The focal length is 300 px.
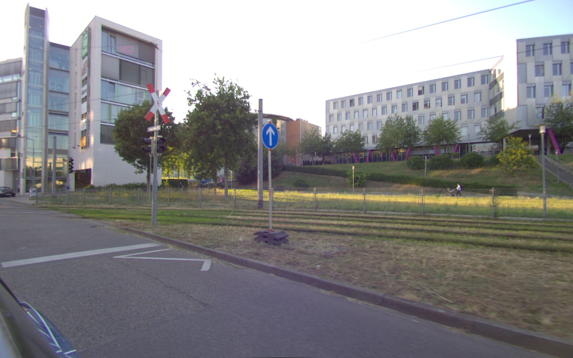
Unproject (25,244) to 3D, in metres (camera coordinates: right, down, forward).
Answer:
(-6.37, 1.61, 7.38)

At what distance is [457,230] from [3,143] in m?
73.6

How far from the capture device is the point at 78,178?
60.4 m

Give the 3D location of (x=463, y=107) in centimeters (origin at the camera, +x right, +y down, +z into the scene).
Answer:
(4307, -1626, 7070)

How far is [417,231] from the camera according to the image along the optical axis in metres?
8.57

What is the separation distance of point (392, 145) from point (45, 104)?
63.7 metres

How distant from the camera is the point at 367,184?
54.7 metres

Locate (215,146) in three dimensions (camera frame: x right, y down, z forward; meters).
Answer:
(-5.29, -2.47, 23.54)

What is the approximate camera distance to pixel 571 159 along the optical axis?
145 ft

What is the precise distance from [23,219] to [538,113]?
7126 cm

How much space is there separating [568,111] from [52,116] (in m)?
84.7

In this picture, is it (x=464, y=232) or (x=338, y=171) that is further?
(x=338, y=171)

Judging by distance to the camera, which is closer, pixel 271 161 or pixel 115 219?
pixel 115 219

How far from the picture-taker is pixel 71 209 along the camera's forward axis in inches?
782

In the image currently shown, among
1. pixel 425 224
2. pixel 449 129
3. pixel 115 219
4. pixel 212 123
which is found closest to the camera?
pixel 425 224

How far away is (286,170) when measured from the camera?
2902 inches

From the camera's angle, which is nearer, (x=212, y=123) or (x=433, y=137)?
(x=212, y=123)

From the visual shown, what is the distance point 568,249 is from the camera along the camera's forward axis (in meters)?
6.03

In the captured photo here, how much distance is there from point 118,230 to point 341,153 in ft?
224

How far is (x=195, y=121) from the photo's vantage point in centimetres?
2330

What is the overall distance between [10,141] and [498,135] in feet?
288

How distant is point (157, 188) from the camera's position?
4658 cm

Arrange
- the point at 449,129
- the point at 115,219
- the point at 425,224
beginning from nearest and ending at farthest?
1. the point at 425,224
2. the point at 115,219
3. the point at 449,129
